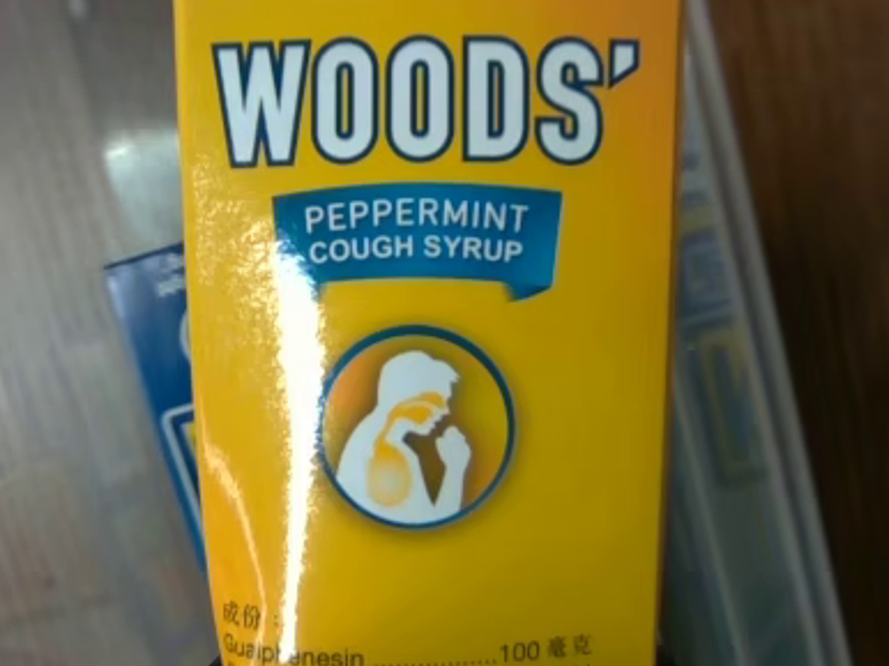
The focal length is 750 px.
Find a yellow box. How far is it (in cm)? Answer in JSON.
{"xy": [431, 123], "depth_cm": 5.8}
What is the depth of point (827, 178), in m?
0.196
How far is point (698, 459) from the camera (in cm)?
20.6
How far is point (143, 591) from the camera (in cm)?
21.3
